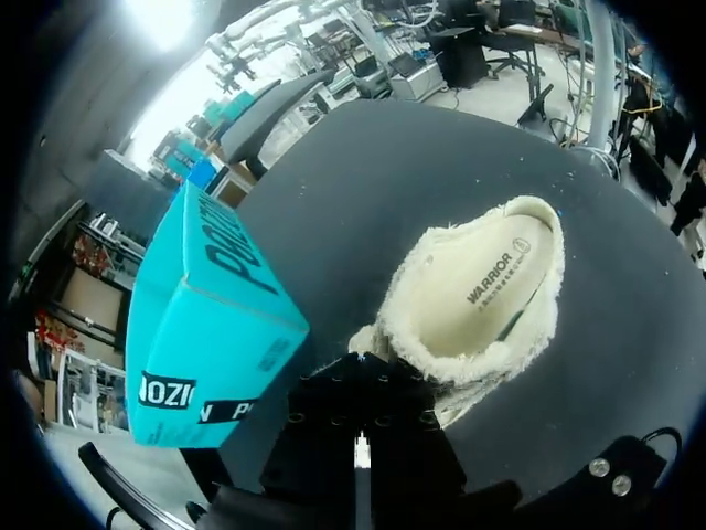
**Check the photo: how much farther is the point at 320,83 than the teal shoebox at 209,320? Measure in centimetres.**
69.4

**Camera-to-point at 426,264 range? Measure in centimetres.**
12.7

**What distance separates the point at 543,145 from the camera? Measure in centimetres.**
20.2

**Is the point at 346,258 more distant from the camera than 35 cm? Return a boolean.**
false

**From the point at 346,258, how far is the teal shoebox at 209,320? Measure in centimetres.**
16.7

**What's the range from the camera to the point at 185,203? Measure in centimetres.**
24.3

